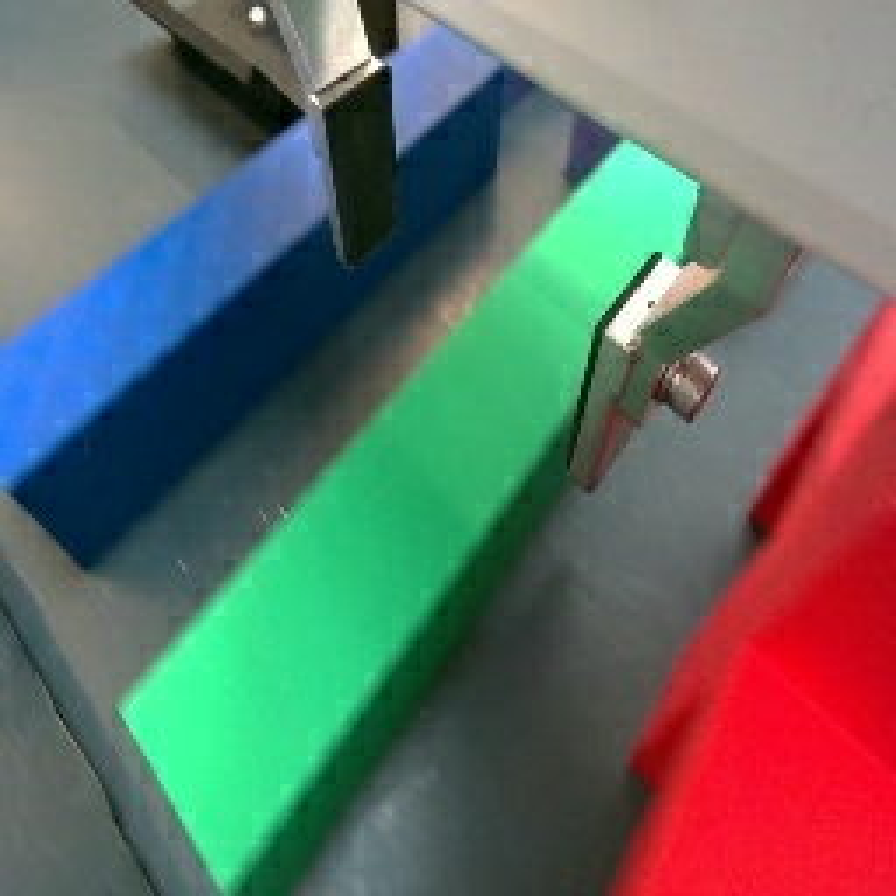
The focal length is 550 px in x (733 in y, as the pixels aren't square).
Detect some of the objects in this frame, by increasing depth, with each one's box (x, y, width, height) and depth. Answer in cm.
red plastic block: [616, 308, 280, 584], 8.0 cm
green rectangular block: [122, 144, 574, 748], 11.4 cm
blue rectangular block: [0, 28, 500, 536], 14.6 cm

